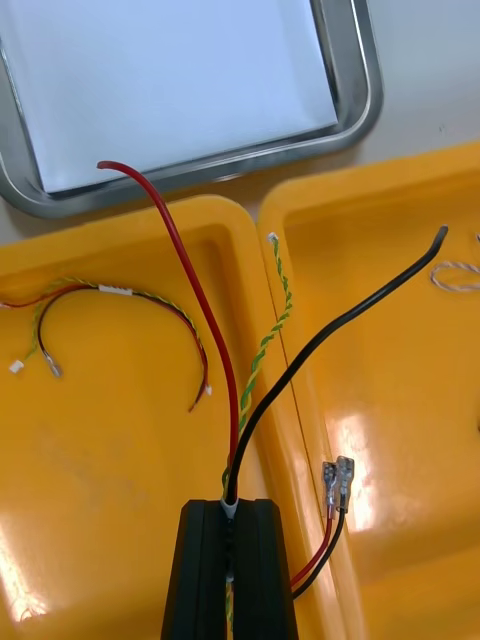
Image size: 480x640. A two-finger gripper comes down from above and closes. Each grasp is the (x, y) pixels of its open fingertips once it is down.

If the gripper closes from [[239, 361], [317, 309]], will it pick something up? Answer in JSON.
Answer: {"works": false, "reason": "misses"}

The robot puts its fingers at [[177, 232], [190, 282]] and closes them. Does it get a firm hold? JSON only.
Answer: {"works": false, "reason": "too_narrow"}

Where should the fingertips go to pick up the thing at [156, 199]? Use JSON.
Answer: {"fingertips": [[162, 270], [206, 245]]}

